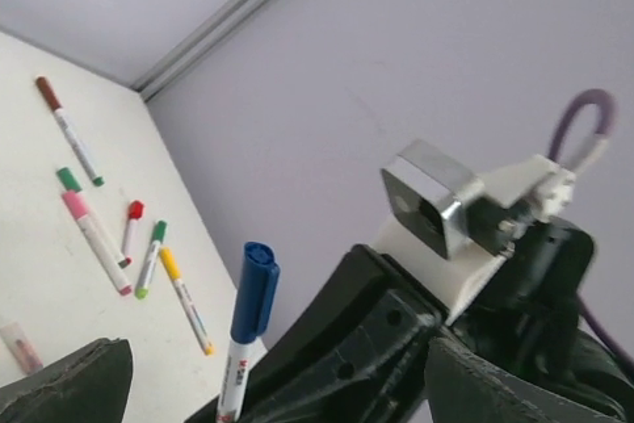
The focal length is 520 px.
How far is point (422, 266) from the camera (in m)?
0.249
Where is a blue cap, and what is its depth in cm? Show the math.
Position in the image: (261, 271)
Edges: (238, 291), (273, 297)
Apparent span = √((273 - 238)² + (297 - 291)²) = 36 px
True span ≈ 1.3 cm
Distance from the camera = focal length · true span / apparent span = 520 · 1.3 / 36 = 18.8 cm
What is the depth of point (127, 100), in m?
0.760
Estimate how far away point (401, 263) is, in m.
0.257
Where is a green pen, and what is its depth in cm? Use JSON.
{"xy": [159, 230], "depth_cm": 64.1}
